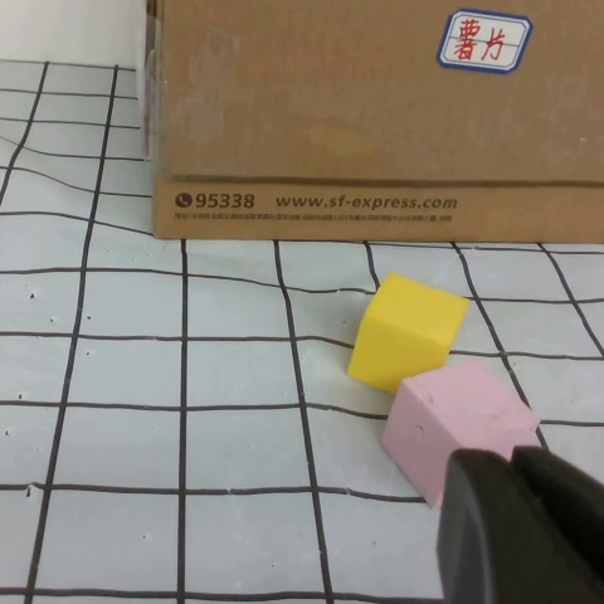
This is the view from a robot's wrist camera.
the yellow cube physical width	35 millimetres
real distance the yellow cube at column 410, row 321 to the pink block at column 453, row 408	45 millimetres
